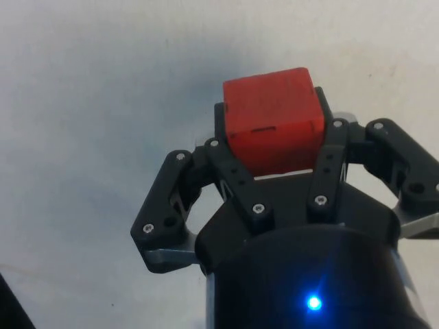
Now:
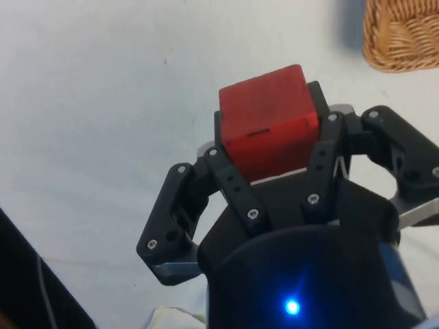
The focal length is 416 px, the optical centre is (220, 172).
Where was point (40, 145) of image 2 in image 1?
[19, 80]
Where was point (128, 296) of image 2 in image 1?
[100, 317]
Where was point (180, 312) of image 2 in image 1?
out of view
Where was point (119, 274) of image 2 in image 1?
[95, 288]
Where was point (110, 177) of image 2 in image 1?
[118, 148]
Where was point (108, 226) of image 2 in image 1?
[95, 221]
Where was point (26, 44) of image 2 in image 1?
out of view
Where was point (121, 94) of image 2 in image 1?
[168, 13]
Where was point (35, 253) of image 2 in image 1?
out of view
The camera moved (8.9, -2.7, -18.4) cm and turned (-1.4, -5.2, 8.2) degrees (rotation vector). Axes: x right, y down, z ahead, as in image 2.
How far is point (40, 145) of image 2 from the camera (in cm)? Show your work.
Match in image 1: (19, 80)
Lens distortion: small
Corrected for the turn = (19, 80) rotated by (1.4, 5.2, -8.2) degrees = (52, 99)
Parallax in y = 99 - 145 = -46 px
Pixels from centre = 99 - 172 = -73 px
Depth = (focal length * move down - pixels from centre * move ahead) / parallax = (416 * (-2.7) - (-73) * (-18.4)) / (-46) = (-1123.2 - 1343.2) / (-46) = -2466.4 / (-46) = 53.6 cm
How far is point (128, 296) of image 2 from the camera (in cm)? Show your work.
Match in image 1: (100, 317)
Lens distortion: small
Corrected for the turn = (100, 317) rotated by (1.4, 5.2, -8.2) degrees = (161, 316)
Parallax in x = 161 - 128 = 33 px
Pixels from centre = 161 - 220 = -59 px
Depth = (focal length * move right - pixels from centre * move ahead) / parallax = (416 * 8.9 - (-59) * (-18.4)) / 33 = (3702.4 - 1085.6) / 33 = 2616.8 / 33 = 79.3 cm
